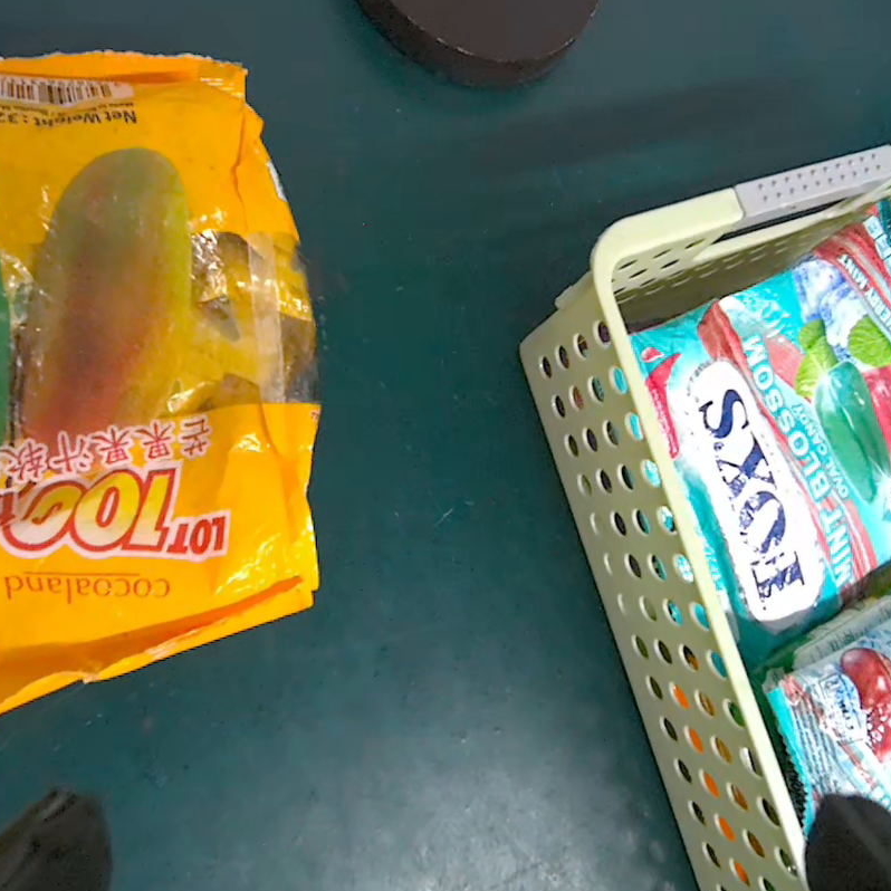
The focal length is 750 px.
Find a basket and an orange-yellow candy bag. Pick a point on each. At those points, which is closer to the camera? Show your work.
Basket: at (682, 673), depth ≈ 25.4 cm
Orange-yellow candy bag: at (19, 390), depth ≈ 20.5 cm
Compare the depths: 20.5 < 25.4
Closer: orange-yellow candy bag
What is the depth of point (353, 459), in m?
0.28
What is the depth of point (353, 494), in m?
0.27
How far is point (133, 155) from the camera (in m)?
0.21
